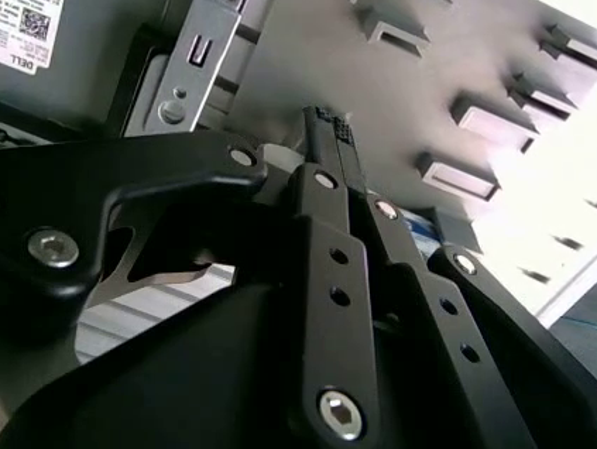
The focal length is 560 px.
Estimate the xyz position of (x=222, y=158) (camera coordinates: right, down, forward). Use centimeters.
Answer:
(-1.5, -1.3, 11.1)

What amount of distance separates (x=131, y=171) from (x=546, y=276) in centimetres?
45.5

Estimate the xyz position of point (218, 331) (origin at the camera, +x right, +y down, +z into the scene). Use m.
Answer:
(-0.011, 0.015, 0.080)

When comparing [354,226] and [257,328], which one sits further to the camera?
[354,226]

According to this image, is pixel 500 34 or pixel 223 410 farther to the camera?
pixel 500 34

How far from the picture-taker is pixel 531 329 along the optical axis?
0.108 meters

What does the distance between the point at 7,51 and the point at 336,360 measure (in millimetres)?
192

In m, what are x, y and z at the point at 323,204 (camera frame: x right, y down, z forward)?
(0.005, -0.004, 0.114)

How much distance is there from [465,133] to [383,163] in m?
0.060

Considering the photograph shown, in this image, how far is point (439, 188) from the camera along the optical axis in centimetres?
41.7

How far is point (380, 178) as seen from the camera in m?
0.414

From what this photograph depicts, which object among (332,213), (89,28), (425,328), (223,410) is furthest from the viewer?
(89,28)

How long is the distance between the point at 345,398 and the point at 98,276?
1.42 inches

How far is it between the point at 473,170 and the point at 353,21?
0.142 m

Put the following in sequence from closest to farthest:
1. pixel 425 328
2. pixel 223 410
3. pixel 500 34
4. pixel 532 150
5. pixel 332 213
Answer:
pixel 223 410 → pixel 425 328 → pixel 332 213 → pixel 500 34 → pixel 532 150

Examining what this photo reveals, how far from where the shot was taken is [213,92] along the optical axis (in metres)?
0.383

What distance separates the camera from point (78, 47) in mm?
202

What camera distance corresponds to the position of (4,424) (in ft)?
0.214

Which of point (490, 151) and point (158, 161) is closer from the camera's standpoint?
point (158, 161)

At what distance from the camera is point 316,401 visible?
0.220 ft

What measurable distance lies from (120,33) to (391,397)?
6.66 inches

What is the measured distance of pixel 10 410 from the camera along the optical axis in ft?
0.216

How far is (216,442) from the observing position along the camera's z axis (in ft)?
0.213
